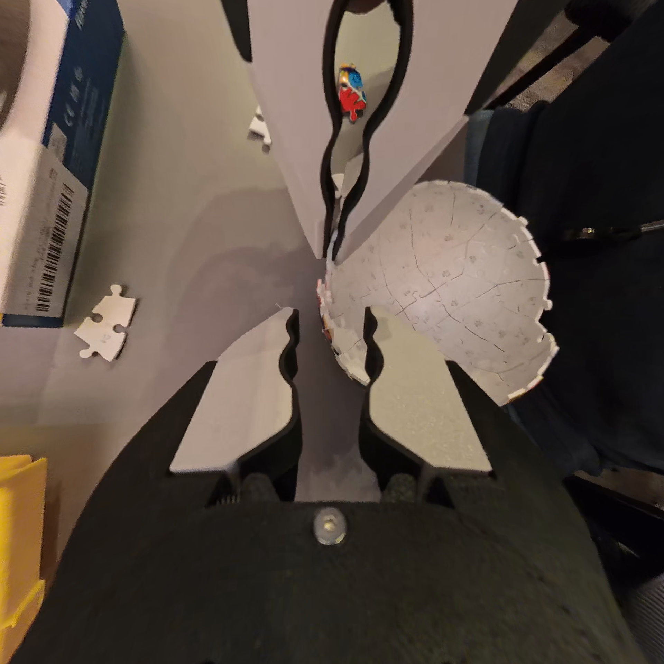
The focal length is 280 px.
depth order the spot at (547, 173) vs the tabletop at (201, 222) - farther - The spot at (547, 173)
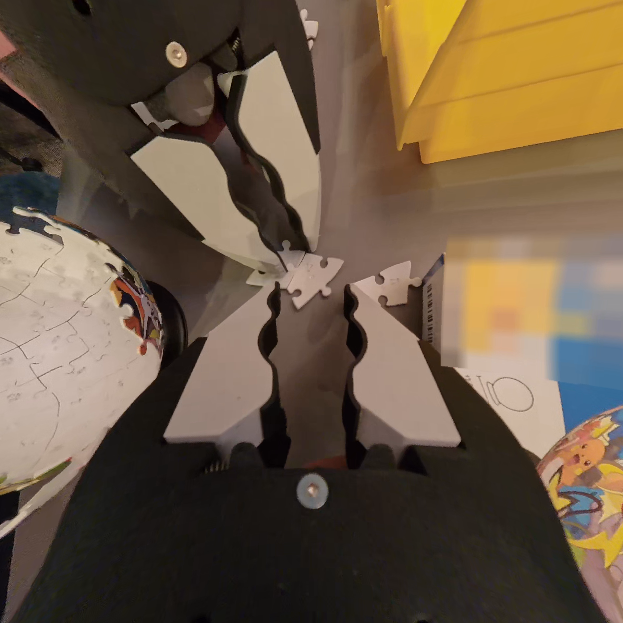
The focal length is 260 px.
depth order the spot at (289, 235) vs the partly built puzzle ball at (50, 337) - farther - The spot at (289, 235)
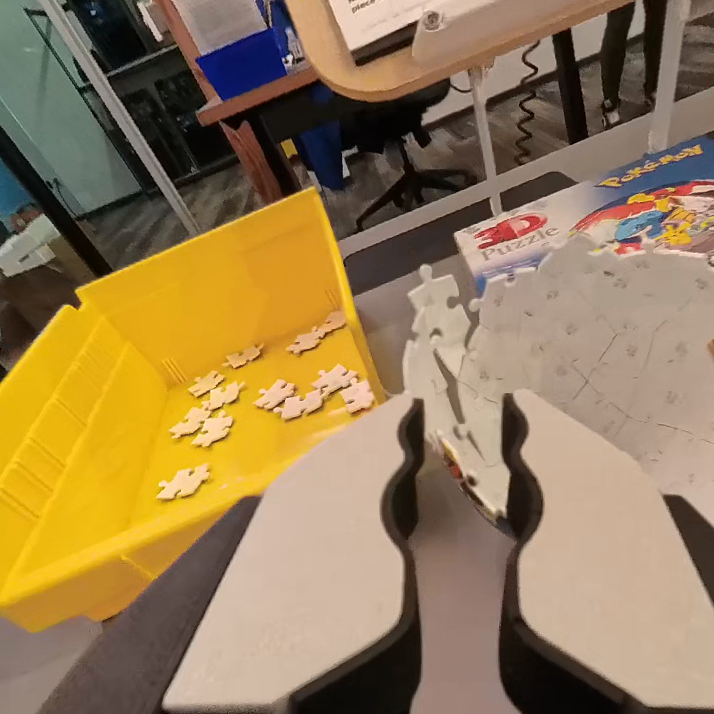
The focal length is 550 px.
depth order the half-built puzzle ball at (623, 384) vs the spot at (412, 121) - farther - The spot at (412, 121)
